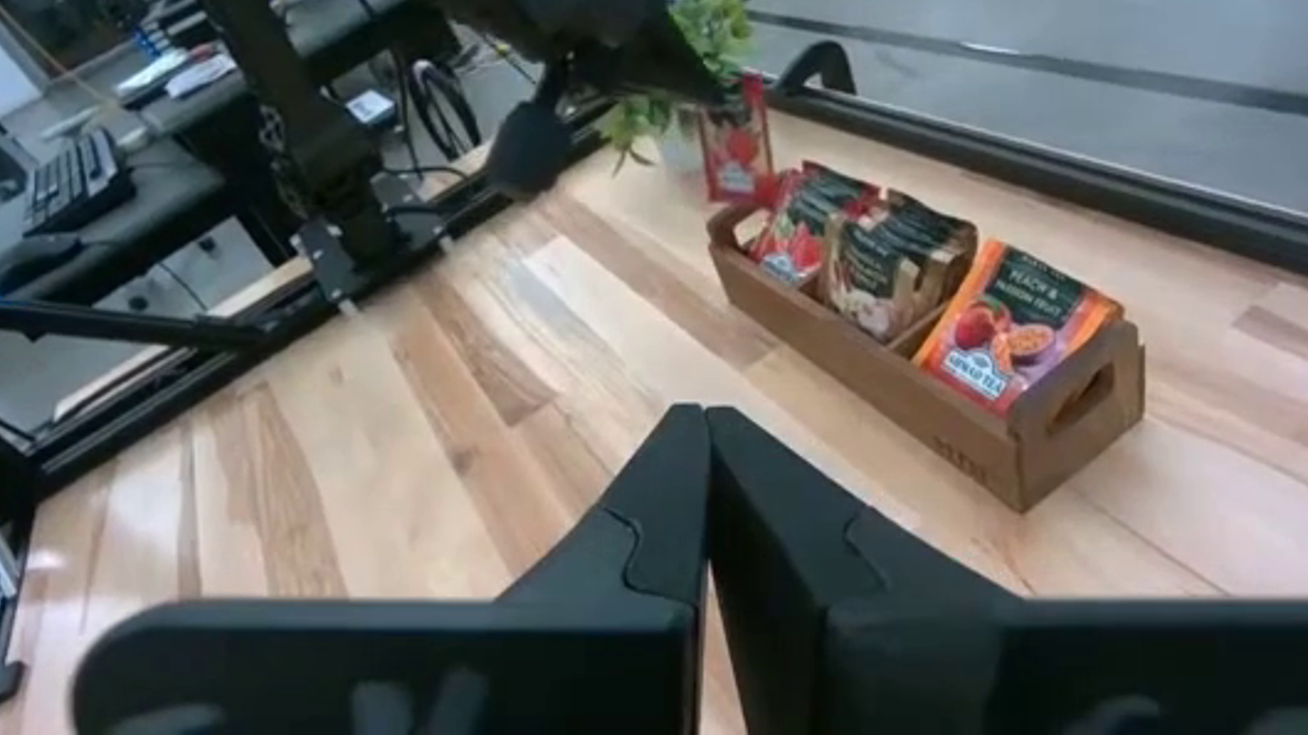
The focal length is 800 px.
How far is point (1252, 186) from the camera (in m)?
1.651
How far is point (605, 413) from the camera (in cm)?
50.7
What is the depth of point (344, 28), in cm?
110.3
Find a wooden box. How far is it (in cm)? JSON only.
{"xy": [1022, 450], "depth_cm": 33.6}
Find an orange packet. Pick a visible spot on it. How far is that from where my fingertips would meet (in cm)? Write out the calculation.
Where the fingertips would meet: pixel (705, 433), depth: about 10.9 cm
Orange packet: pixel (1022, 316), depth: about 35.8 cm
Forward = object depth - fingertip depth = 35.8 - 10.9 = 24.9 cm
Right of the fingertips: about 16.6 cm
Down from the fingertips: about -0.9 cm
Straight-line distance = sqrt(forward^2 + right^2 + down^2) = sqrt(24.9^2 + 16.6^2 + (-0.9)^2) = 29.9 cm
